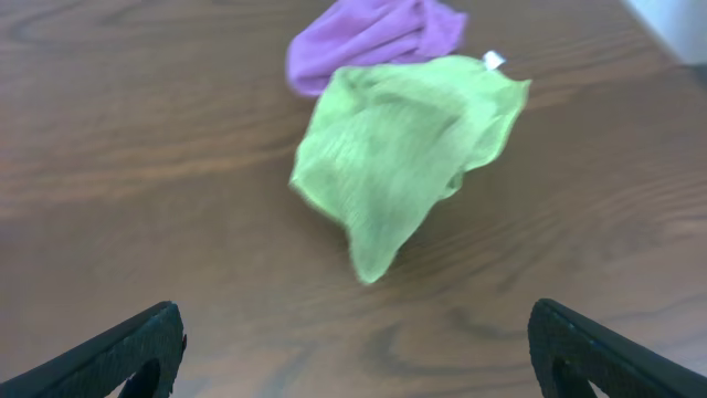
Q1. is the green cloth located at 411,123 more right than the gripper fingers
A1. Yes.

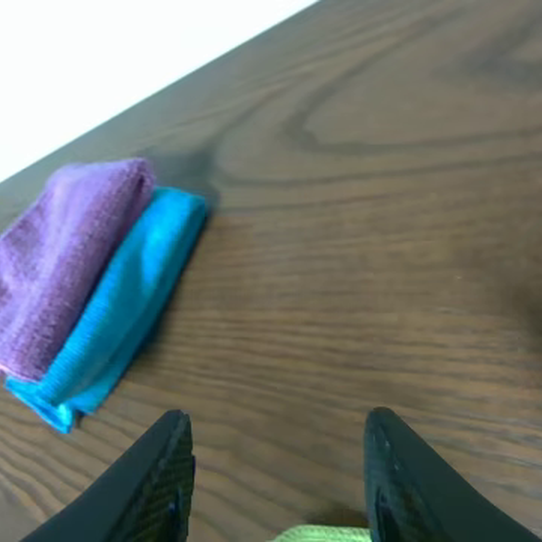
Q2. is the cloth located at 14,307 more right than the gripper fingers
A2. No.

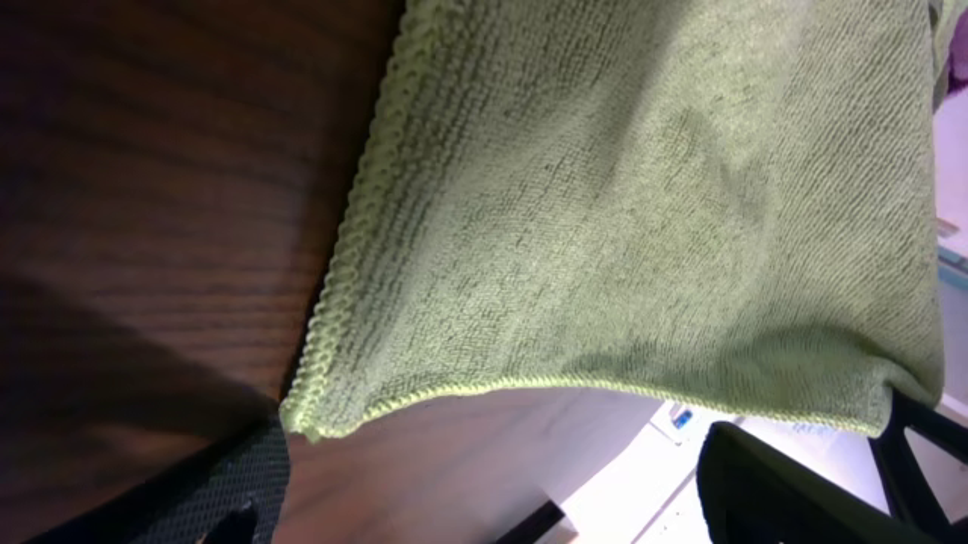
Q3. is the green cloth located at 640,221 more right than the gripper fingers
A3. Yes.

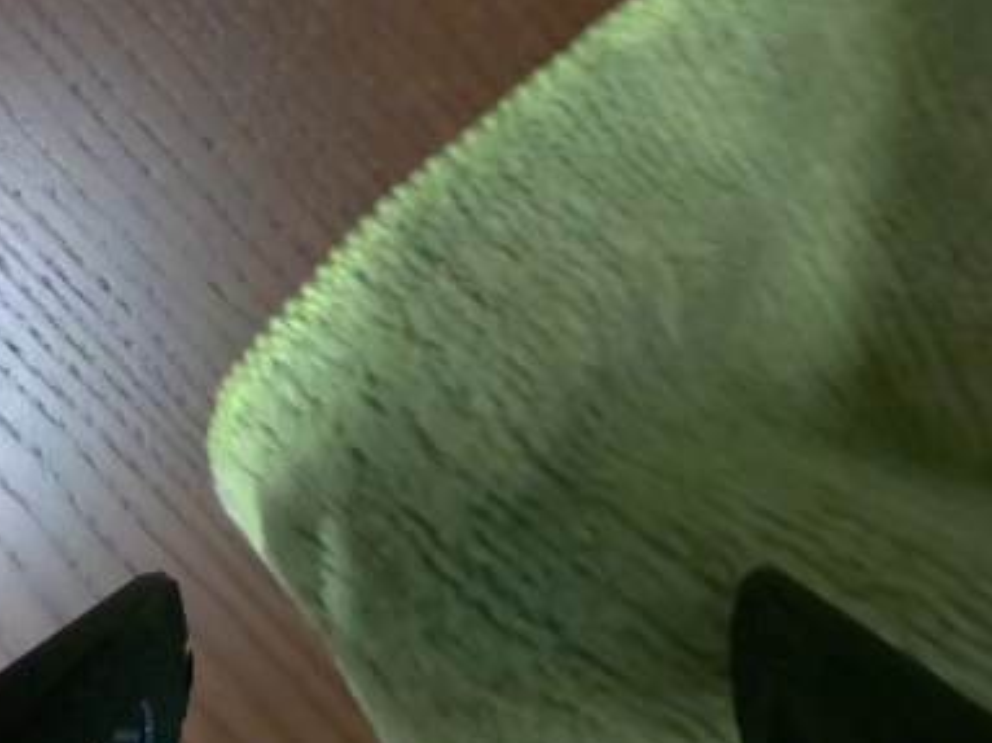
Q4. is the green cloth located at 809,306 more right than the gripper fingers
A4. Yes.

